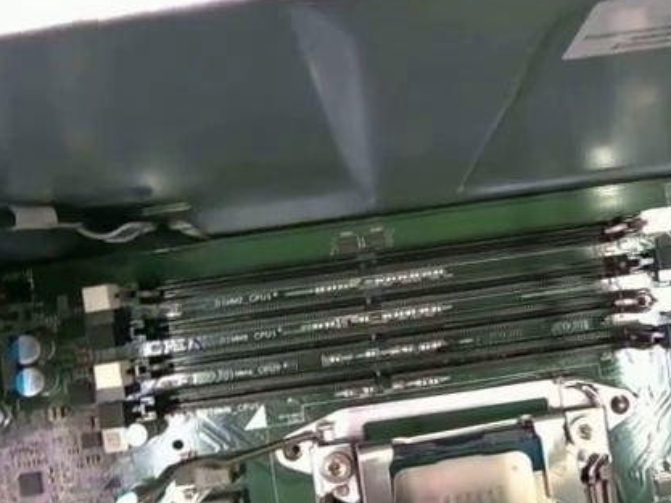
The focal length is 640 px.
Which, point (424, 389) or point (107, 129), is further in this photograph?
point (424, 389)

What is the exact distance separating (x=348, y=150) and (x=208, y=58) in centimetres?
4.6

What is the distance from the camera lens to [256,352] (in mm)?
181

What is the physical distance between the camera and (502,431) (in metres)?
0.173

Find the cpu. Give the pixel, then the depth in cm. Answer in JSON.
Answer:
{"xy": [512, 495], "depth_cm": 16.6}

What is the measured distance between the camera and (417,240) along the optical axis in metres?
0.181

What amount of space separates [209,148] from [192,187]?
29 millimetres

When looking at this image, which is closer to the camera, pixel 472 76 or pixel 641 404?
pixel 472 76

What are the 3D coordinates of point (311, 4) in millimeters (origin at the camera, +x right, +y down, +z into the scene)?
(-2, -24, 64)

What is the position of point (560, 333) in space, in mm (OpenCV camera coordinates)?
(64, 23, 174)

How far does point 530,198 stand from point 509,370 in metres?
0.049

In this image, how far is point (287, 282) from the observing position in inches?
7.19

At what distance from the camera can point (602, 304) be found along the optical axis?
17.3 centimetres

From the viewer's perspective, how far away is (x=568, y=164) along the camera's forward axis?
0.150 meters

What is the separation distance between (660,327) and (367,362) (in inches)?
3.15

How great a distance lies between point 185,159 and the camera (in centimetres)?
11.7

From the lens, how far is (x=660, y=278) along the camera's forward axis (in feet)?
0.526

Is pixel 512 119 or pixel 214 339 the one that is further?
pixel 214 339
